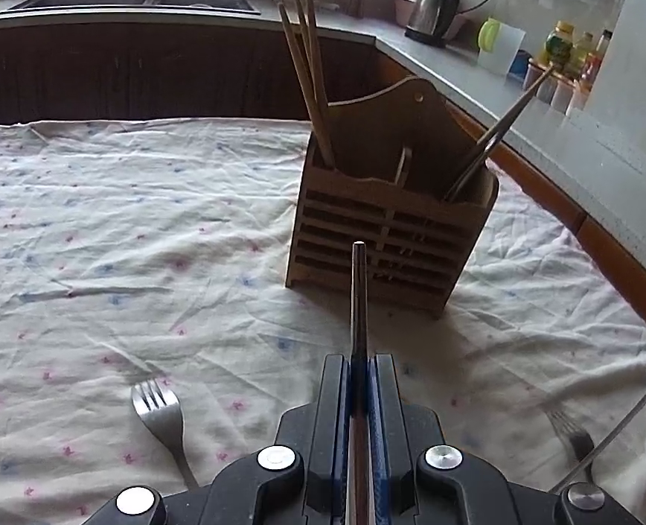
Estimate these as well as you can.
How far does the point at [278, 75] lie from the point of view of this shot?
135.8cm.
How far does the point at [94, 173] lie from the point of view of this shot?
51.4cm.
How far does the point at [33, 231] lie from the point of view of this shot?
41.2cm.
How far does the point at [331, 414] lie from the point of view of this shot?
9.5cm.
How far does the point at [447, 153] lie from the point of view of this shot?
40.5cm.
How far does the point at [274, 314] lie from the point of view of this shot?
40.1cm.
